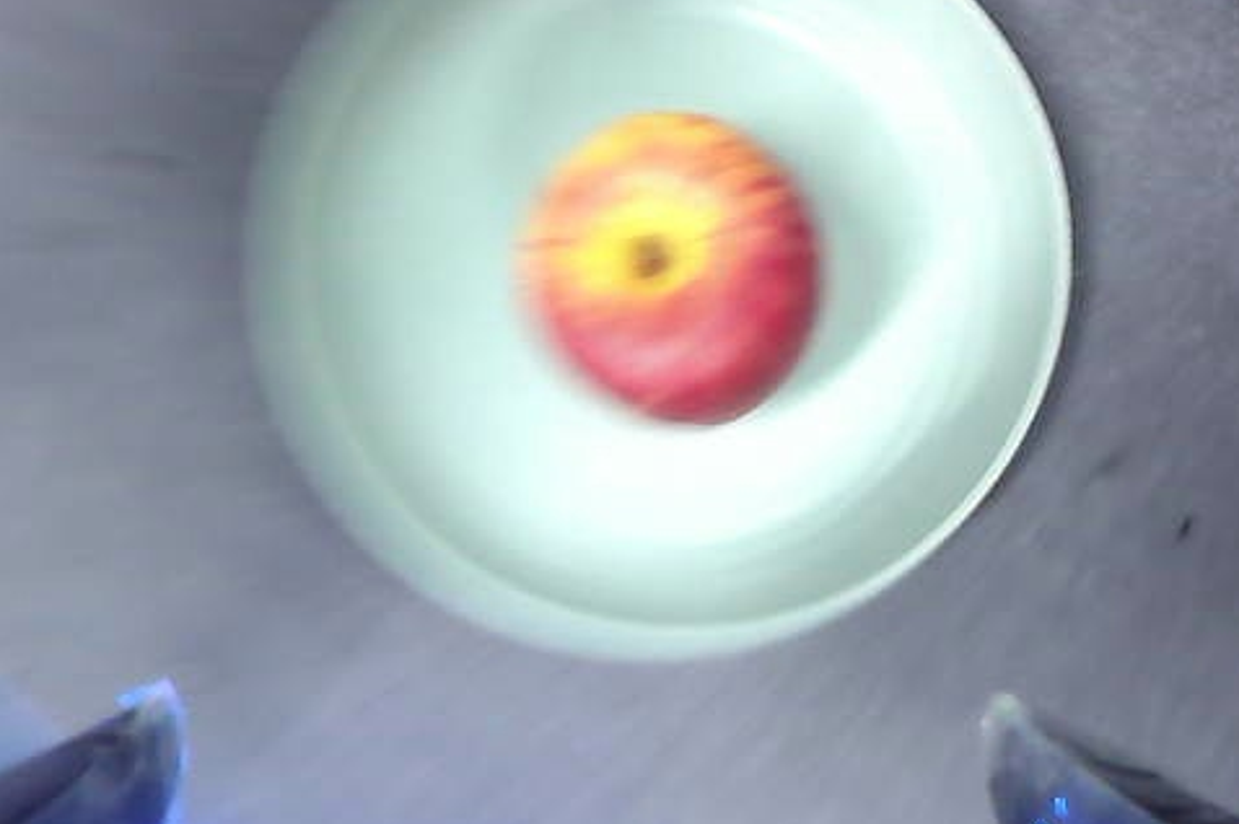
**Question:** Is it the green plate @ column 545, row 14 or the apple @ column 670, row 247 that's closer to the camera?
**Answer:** Should be the apple.

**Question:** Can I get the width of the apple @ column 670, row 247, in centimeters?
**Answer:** I'd say 6.6 cm.

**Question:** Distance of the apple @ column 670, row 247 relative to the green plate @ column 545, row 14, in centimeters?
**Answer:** Roughly 10.8 cm.

